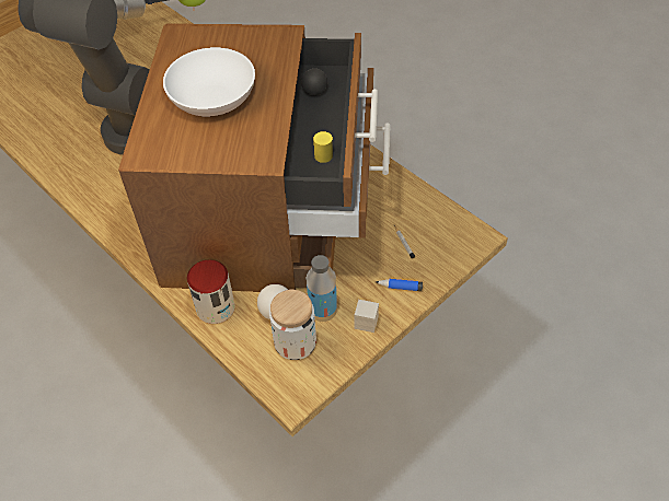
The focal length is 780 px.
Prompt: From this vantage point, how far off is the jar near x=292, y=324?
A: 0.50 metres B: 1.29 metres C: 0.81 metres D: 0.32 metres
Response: B

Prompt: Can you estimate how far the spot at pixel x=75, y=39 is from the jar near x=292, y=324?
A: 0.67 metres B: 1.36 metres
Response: A

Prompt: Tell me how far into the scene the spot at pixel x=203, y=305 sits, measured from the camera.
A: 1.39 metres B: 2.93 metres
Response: A

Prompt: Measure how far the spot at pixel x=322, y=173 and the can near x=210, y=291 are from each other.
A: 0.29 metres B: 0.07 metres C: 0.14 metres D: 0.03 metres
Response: A

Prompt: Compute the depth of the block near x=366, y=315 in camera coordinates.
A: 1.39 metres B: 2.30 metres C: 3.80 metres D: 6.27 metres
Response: A

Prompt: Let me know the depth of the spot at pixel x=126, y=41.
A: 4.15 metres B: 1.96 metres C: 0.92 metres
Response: B

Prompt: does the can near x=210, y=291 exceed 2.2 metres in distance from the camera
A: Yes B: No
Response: B

